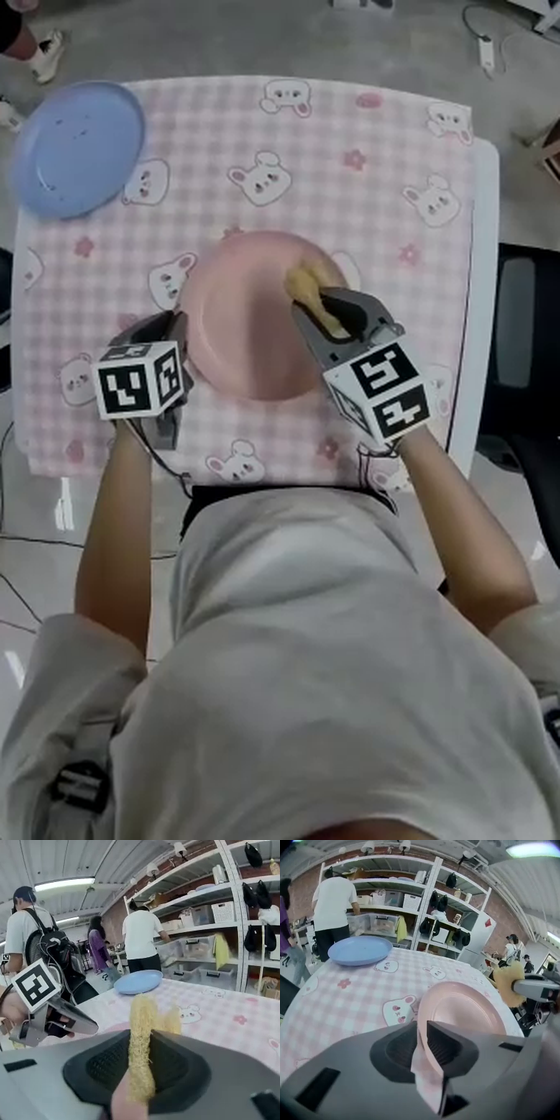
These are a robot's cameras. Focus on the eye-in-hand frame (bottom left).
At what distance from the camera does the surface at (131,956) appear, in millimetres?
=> The surface at (131,956) sits about 1354 millimetres away.
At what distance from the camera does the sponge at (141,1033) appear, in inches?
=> Close to 3.7 inches.
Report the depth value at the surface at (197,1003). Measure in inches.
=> The camera is 12.7 inches from the surface at (197,1003).
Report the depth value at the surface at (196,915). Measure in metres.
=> Somewhere near 1.203 metres.
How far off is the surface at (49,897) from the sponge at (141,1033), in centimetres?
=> Roughly 398.0 centimetres in a straight line.
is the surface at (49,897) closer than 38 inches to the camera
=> No
